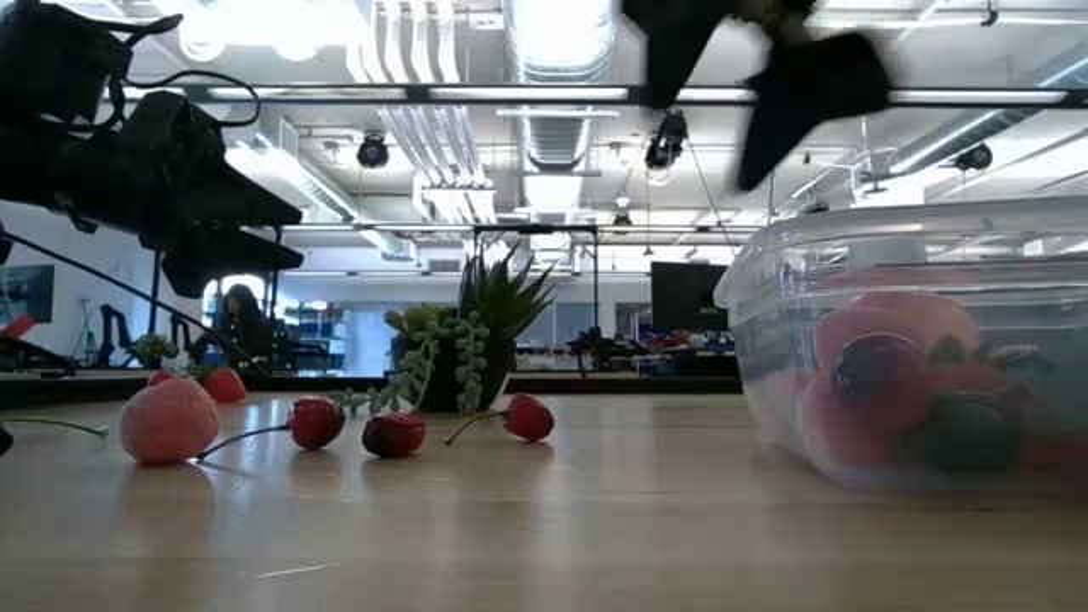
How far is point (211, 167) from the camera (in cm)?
37.8
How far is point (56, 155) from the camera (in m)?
0.363
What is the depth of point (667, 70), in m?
0.213
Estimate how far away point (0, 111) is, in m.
0.365
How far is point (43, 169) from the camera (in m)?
0.362
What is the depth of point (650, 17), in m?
0.223
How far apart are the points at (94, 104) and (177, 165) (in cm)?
10.7
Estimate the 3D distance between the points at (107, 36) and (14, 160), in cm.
10.6
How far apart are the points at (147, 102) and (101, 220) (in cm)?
10.6
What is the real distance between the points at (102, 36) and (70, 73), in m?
0.035
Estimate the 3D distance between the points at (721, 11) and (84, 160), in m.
0.405
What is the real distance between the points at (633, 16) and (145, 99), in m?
0.291
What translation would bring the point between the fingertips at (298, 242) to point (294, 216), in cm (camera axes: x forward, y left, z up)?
-2.8, -1.0, 1.5
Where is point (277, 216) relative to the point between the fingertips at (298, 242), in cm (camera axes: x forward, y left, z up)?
-3.6, -0.1, 1.4
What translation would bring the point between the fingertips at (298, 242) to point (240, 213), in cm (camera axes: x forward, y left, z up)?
-5.1, 1.7, 1.4
